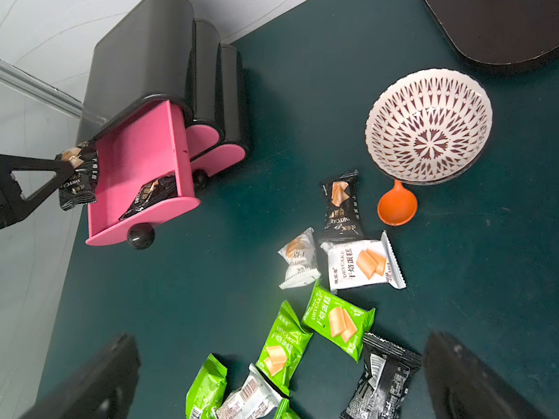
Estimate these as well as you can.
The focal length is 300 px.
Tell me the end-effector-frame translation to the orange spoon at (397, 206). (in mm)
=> right: 136 mm, down: 85 mm and forward: 231 mm
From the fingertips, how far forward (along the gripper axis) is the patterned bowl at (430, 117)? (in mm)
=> 271 mm
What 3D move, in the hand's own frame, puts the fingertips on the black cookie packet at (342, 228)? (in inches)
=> right: 3.2 in, down: 4.8 in and forward: 9.5 in
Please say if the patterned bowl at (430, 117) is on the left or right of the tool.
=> right
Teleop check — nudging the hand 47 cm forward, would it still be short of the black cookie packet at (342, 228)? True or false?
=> false
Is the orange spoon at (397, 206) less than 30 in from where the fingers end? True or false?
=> true
